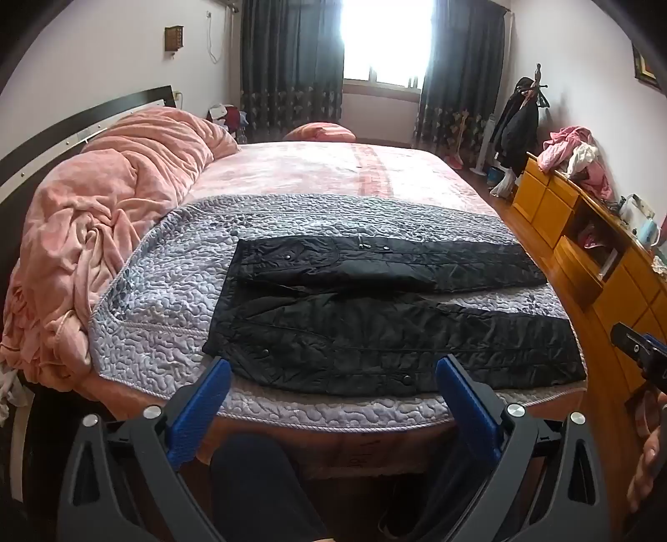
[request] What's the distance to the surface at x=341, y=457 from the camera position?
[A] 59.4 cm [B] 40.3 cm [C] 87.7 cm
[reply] B
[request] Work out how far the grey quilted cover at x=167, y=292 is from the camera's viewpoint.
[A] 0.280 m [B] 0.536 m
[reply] B
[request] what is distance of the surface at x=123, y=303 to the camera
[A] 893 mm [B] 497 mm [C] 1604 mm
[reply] B
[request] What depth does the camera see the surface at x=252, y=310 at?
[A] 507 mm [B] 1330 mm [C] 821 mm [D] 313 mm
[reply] A
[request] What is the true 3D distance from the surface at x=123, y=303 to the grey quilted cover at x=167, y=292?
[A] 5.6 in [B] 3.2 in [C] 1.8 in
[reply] A
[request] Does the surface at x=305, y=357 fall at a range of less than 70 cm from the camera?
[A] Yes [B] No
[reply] A
